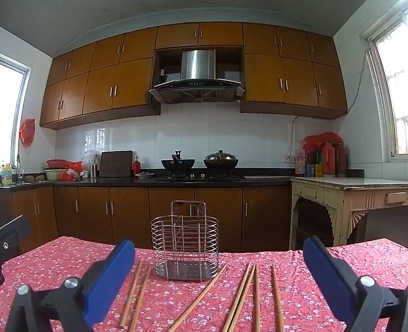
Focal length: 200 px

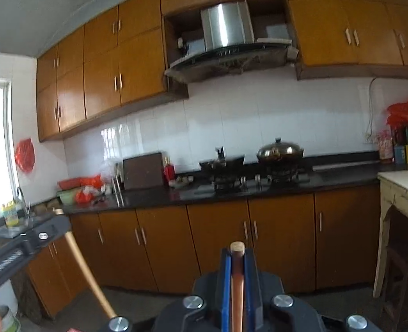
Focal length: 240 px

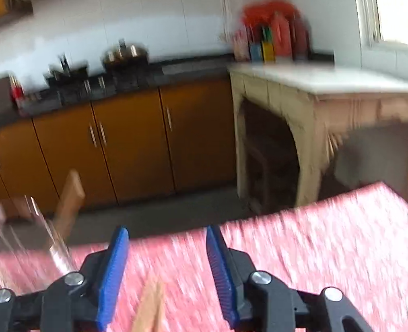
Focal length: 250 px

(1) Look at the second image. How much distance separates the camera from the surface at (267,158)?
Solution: 4.7 ft
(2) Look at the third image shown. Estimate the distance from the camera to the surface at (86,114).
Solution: 3.8 ft
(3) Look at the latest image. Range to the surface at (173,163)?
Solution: 4.7 ft
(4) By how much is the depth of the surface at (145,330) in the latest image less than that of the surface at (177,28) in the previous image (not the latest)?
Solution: 4.9 ft
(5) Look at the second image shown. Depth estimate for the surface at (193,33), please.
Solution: 5.9 ft
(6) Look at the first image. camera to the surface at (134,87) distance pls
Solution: 5.8 ft
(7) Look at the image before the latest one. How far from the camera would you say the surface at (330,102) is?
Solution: 5.1 ft
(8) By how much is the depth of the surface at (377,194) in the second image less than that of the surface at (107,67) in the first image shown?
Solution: 2.5 ft
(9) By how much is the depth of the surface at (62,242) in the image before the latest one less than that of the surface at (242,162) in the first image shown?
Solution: 1.4 ft
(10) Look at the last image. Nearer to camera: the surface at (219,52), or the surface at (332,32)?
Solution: The surface at (332,32)
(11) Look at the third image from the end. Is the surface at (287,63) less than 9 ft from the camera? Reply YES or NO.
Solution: YES
